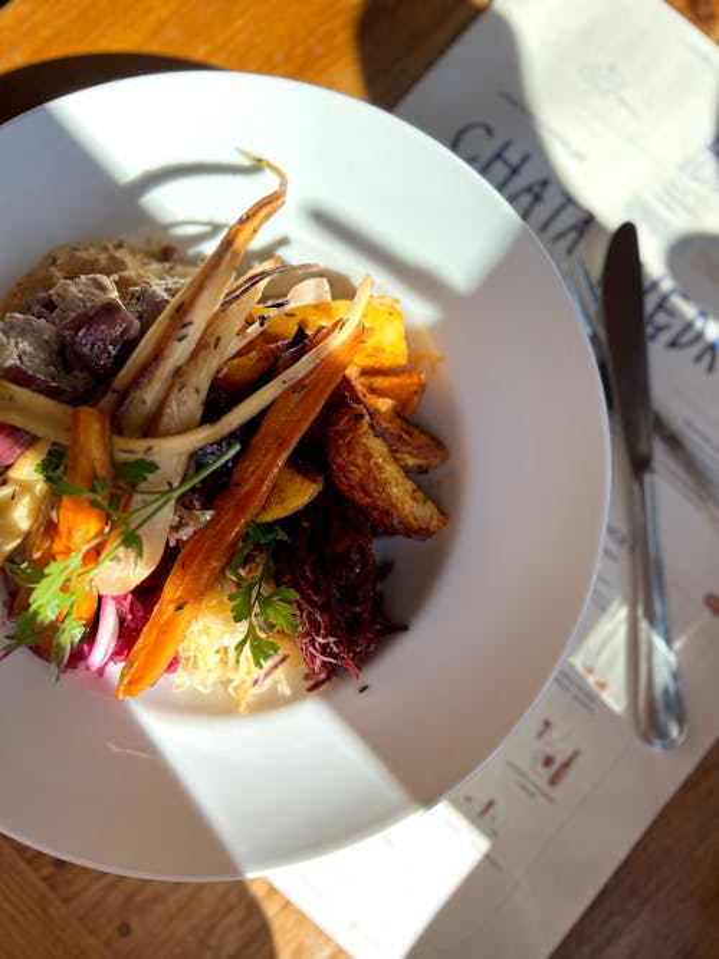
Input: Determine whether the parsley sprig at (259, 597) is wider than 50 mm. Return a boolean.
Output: false
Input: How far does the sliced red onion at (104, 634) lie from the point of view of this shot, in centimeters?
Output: 50.9 cm
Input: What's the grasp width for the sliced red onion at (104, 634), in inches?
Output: 0.3 in
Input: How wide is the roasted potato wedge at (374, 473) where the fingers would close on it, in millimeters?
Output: 23 mm
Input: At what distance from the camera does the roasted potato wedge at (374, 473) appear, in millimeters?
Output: 488 mm
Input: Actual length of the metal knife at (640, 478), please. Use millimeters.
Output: 217 mm
